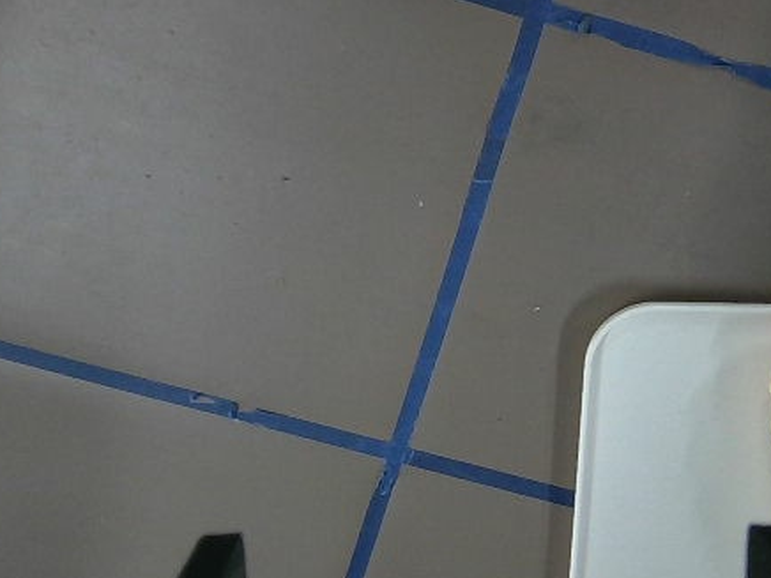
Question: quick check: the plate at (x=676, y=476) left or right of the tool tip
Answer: Right

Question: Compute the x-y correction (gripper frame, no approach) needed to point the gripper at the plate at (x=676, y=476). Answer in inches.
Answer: Right by 4.6 inches; down by 3.6 inches

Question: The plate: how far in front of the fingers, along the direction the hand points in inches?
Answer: 10.5 inches

